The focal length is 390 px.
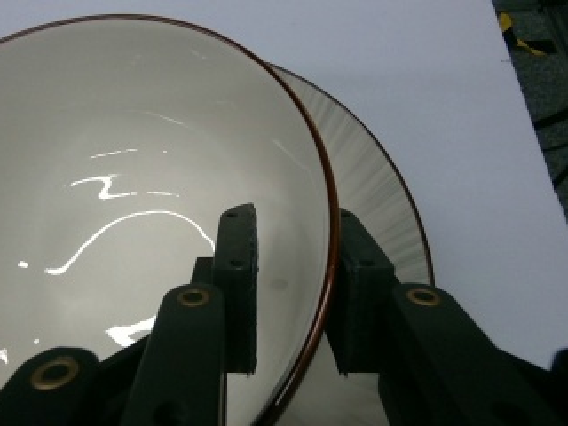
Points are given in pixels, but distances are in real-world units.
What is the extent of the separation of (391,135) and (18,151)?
0.448 feet

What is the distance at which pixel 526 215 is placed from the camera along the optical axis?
149 millimetres

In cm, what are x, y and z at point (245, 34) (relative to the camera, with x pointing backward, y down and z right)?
(-19.4, -9.1, -2.0)

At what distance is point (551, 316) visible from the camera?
0.438 feet

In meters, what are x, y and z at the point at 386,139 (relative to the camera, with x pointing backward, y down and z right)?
(-0.165, -0.031, 0.042)

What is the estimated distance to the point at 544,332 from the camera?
0.432 feet

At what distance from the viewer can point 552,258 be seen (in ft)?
0.47

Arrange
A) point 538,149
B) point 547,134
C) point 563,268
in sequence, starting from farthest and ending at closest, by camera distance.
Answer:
point 547,134, point 538,149, point 563,268

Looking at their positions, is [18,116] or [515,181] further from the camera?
[515,181]

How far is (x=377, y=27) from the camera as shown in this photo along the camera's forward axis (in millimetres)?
192

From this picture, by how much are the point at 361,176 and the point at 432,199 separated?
3.7cm

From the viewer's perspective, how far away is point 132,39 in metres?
0.10

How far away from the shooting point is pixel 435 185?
155 millimetres

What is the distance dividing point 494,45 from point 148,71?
0.16 metres

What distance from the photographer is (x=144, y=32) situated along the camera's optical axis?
0.311ft

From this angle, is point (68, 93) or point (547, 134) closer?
point (68, 93)

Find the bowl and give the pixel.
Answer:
(80,205)
